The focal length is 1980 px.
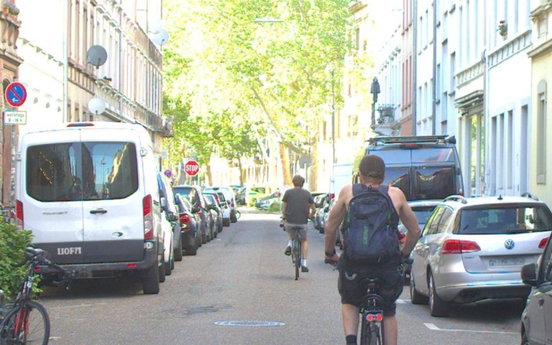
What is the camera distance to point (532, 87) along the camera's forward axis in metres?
47.2

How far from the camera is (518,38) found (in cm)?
5047

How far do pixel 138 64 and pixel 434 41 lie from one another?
1182 centimetres

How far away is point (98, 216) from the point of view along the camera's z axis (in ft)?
92.2

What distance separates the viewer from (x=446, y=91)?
75069 millimetres

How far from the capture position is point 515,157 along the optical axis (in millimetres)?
51634

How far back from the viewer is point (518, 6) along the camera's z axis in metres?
50.8

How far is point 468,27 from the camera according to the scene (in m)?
64.2

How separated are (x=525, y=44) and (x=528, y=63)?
637mm

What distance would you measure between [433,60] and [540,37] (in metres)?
32.0

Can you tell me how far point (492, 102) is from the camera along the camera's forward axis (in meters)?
55.9

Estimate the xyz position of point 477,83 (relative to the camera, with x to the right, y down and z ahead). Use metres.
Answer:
(6.20, -2.69, 60.70)

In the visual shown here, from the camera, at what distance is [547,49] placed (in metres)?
43.6

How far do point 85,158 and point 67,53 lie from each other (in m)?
25.9

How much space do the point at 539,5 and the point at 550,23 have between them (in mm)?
2226

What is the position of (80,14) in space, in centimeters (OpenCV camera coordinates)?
(-567, -454, 5747)

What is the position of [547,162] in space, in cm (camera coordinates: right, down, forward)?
(607, -21, 4429)
